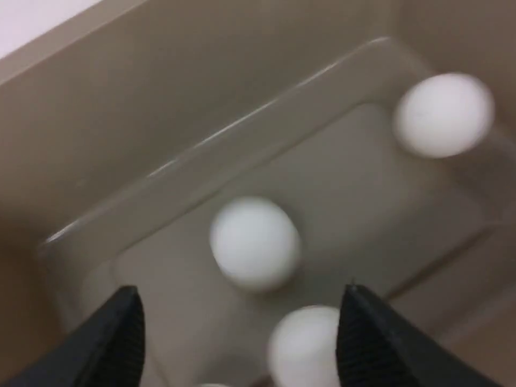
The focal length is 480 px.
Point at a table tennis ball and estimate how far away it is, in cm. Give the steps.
Position in the image: (445, 108)
Edge pixels: (444, 74), (444, 157)
Apparent span = 157 - 74 = 83 px
Actual span ≈ 4.0 cm
Distance = focal length * actual span / apparent span = 480 * 4.0 / 83 = 23.1 cm
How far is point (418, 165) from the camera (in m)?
0.254
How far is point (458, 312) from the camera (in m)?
0.216
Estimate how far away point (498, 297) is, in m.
0.216
